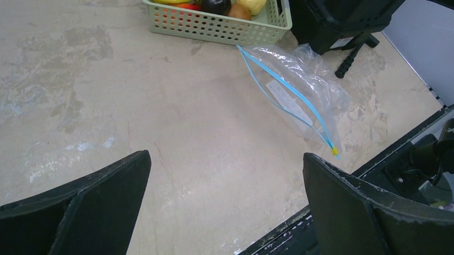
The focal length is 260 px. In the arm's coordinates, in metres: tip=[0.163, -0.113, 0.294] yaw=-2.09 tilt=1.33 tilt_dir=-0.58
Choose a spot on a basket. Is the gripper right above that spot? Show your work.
Basket: at (197, 25)
Going straight down, the gripper lands at: (183, 213)
Error right in the image ≈ -0.013 m (as if seen from straight overhead; perspective puts the point's pixel right of the landing spot)
Error up in the image ≈ 0.341 m
Image right, in the arm's axes = (cos(yaw), sin(yaw)) = (cos(-2.09), sin(-2.09)) = (-0.496, -0.868)
Image up, in the arm's axes = (-sin(yaw), cos(yaw)) = (0.868, -0.496)
Move = error right × image right + error up × image up = -0.013 × (-0.496, -0.868) + 0.341 × (0.868, -0.496) = (0.302, -0.158) m
New position = tip + move = (0.163, -0.113) + (0.302, -0.158) = (0.465, -0.271) m
Length of the move = √(0.302² + (-0.158)²) = 0.341 m
Lined up (within 0.02 m)? 0.341 ≥ 0.02, so no
